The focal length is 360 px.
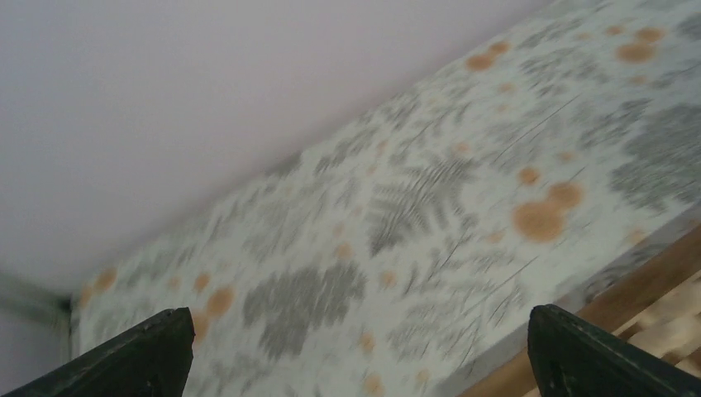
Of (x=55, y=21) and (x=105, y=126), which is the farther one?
(x=105, y=126)

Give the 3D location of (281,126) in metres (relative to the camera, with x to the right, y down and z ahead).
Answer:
(-0.092, -0.093, 0.468)

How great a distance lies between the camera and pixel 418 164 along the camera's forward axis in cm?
42.0

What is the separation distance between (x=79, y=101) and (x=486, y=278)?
422 millimetres

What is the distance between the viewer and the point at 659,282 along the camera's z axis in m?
0.261

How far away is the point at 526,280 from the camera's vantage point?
31.0cm

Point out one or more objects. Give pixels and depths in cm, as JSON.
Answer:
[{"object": "floral counter", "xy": [414, 208], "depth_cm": 38.5}]

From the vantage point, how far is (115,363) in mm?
67

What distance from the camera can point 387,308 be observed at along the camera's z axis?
0.328 metres

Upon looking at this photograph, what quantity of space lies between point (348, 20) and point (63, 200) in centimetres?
38.3

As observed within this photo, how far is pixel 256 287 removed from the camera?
376 mm

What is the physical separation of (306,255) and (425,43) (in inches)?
13.13

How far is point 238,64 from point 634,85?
17.80 inches

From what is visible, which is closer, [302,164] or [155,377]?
[155,377]

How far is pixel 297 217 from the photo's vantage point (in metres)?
0.420

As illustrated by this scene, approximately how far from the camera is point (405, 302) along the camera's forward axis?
1.073ft

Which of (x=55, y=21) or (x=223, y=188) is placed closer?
(x=55, y=21)

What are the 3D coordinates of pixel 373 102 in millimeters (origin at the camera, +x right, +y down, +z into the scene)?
(30, -136, 511)
